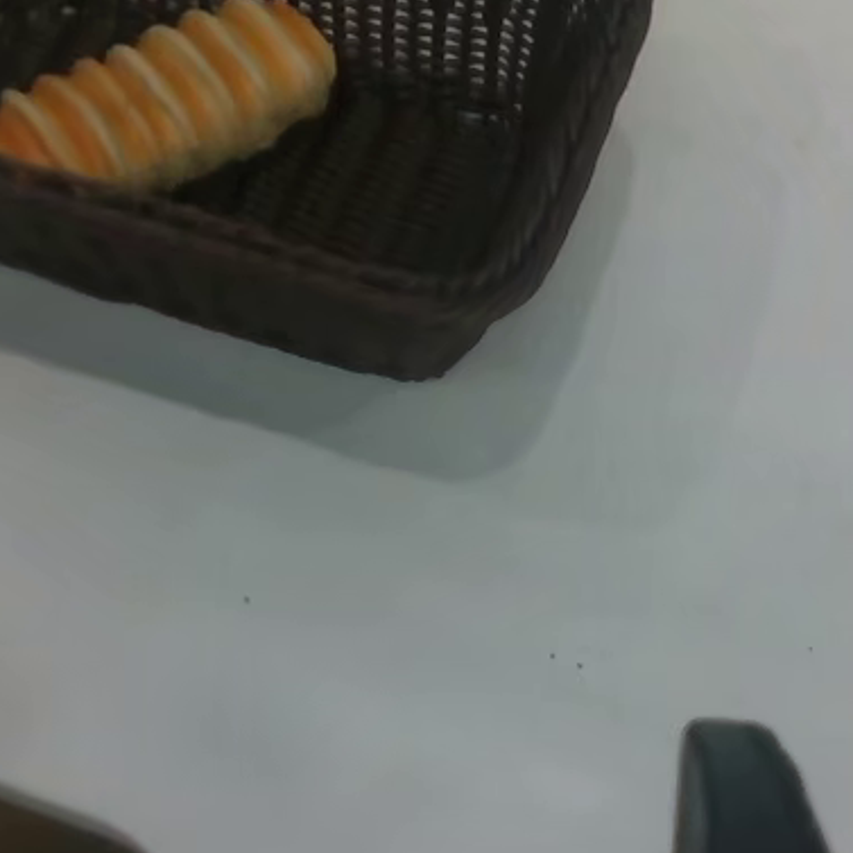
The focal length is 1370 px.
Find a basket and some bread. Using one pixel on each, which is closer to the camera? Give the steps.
Basket: pixel (372, 308), depth ≈ 42.2 cm
Bread: pixel (154, 93), depth ≈ 50.3 cm
Compare the depths: 42.2 < 50.3
Answer: basket
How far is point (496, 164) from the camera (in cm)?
56.5
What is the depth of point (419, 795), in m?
0.438
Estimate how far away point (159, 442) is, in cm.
50.5
